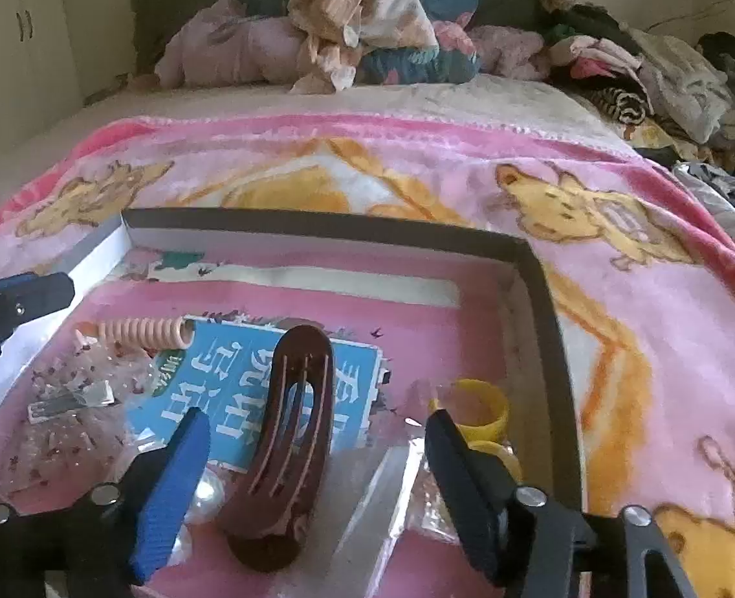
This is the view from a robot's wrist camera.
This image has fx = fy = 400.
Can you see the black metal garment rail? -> No
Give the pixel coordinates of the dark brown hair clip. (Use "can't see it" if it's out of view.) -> (x=286, y=448)
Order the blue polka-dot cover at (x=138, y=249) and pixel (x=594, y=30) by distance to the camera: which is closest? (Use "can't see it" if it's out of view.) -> can't see it
